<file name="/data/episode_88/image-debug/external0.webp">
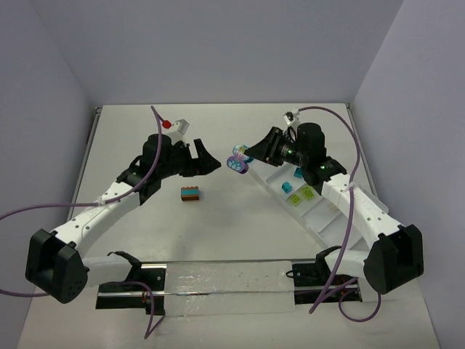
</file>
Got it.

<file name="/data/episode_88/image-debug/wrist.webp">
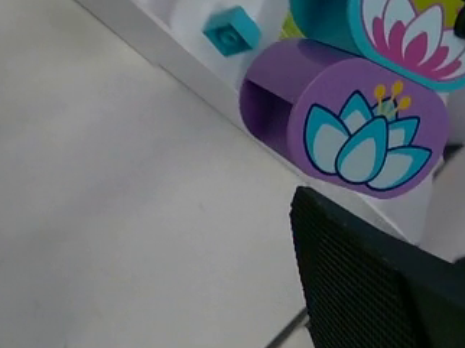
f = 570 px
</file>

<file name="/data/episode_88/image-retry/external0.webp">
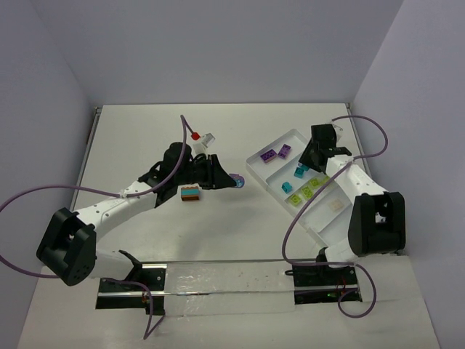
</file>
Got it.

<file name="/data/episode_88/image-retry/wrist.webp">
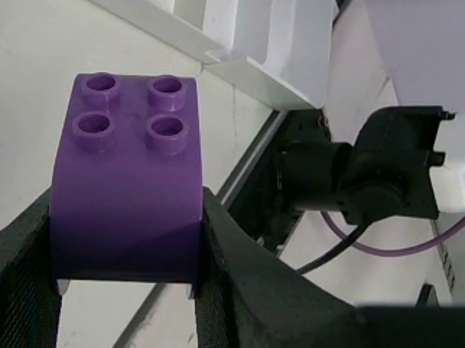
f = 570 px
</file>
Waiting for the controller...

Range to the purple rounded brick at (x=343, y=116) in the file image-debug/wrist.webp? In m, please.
Looking through the camera, the purple rounded brick at (x=343, y=116) in the file image-debug/wrist.webp is about 0.168m away.

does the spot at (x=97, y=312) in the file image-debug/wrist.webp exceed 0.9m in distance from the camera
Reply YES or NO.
NO

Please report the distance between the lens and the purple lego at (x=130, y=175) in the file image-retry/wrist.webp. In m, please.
The camera is separated from the purple lego at (x=130, y=175) in the file image-retry/wrist.webp by 0.119m.

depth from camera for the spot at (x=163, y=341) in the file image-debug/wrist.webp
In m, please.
The depth at the spot at (x=163, y=341) in the file image-debug/wrist.webp is 0.409m.

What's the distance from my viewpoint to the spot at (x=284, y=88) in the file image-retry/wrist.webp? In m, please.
The spot at (x=284, y=88) in the file image-retry/wrist.webp has a depth from the camera of 0.484m.

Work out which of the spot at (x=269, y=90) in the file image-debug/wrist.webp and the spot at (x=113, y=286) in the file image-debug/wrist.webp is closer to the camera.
When the spot at (x=269, y=90) in the file image-debug/wrist.webp and the spot at (x=113, y=286) in the file image-debug/wrist.webp are compared by distance to the camera, the closer is the spot at (x=269, y=90) in the file image-debug/wrist.webp.

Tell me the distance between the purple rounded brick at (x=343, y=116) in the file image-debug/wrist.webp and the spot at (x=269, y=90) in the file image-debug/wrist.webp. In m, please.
The distance from the purple rounded brick at (x=343, y=116) in the file image-debug/wrist.webp to the spot at (x=269, y=90) in the file image-debug/wrist.webp is 0.023m.

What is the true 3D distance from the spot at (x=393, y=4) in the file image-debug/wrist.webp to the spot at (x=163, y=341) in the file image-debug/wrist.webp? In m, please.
The real-world distance between the spot at (x=393, y=4) in the file image-debug/wrist.webp and the spot at (x=163, y=341) in the file image-debug/wrist.webp is approximately 0.311m.

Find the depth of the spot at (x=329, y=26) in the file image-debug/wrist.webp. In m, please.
The picture puts the spot at (x=329, y=26) in the file image-debug/wrist.webp at a depth of 0.173m.

